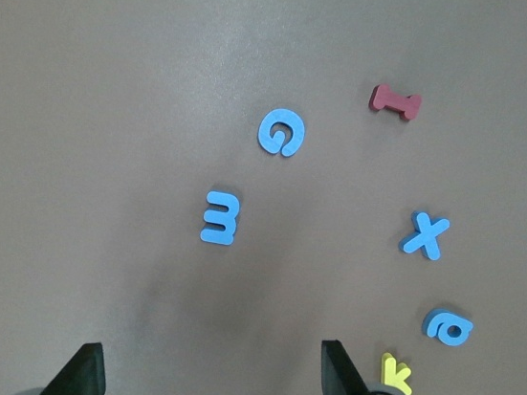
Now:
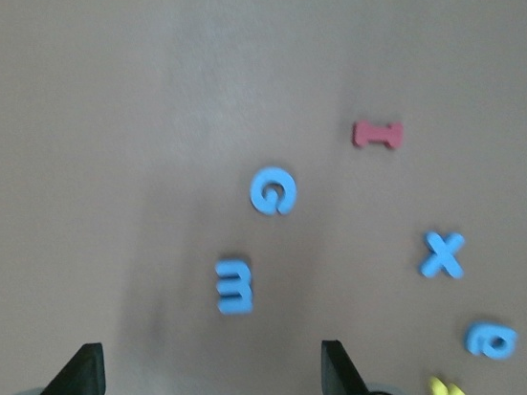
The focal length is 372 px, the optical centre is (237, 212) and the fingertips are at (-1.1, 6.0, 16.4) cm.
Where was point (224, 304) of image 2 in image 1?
[206, 231]
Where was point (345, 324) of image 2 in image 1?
[318, 283]
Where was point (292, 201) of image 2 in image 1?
[297, 146]
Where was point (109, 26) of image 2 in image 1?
out of view
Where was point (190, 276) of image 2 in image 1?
[180, 197]
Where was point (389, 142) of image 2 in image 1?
[405, 112]
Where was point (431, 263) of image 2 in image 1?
[414, 241]
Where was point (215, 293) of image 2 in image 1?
[201, 219]
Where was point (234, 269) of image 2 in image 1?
[225, 201]
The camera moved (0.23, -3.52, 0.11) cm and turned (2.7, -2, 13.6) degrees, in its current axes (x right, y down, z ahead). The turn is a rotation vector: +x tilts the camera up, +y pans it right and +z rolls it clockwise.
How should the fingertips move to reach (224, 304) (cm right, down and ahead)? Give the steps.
Match in image 1: (206, 231)
Lens distortion: small
Corrected for the turn = (206, 231) rotated by (-2.7, 2, -13.6) degrees = (226, 254)
Shift in y = 254 − 304 = -50 px
Pixels from centre = 254 − 212 = 42 px
Depth = (focal length × move down − pixels from centre × move ahead) / shift = (372 × (-3.52) − 42 × 0.11) / (-50) = (-1309.44 − 4.62) / (-50) = -1314.06 / (-50) = 26.3 cm
Right of the camera = (x − centre x) × depth / focal length = (224 − 237) × 26.3 / 372 = -0.9 cm
Down from the camera = (y − centre y) × depth / focal length = (304 − 212) × 26.3 / 372 = 6.5 cm
From the fingertips = (right, down, depth) − fingertips = (-0.9, 6.5, 26.3) − (-1.1, 6.0, 16.4) = (0.2, 0.5, 9.9) cm
Between the fingers? no
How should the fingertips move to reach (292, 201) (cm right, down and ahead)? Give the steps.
Match in image 1: (297, 146)
Lens distortion: small
Corrected for the turn = (297, 146) rotated by (-2.7, 2, -13.6) degrees = (295, 150)
Shift in y = 150 − 201 = -51 px
Pixels from centre = 150 − 212 = -62 px
Depth = (focal length × move down − pixels from centre × move ahead) / shift = (372 × (-3.52) − (-62) × 0.11) / (-51) = (-1309.44 − (-6.82)) / (-51) = -1302.62 / (-51) = 25.5 cm
Right of the camera = (x − centre x) × depth / focal length = (292 − 237) × 25.5 / 372 = 3.8 cm
Down from the camera = (y − centre y) × depth / focal length = (201 − 212) × 25.5 / 372 = -0.8 cm
From the fingertips = (right, down, depth) − fingertips = (3.8, -0.8, 25.5) − (-1.1, 6.0, 16.4) = (4.9, -6.8, 9.1) cm
Between the fingers? no
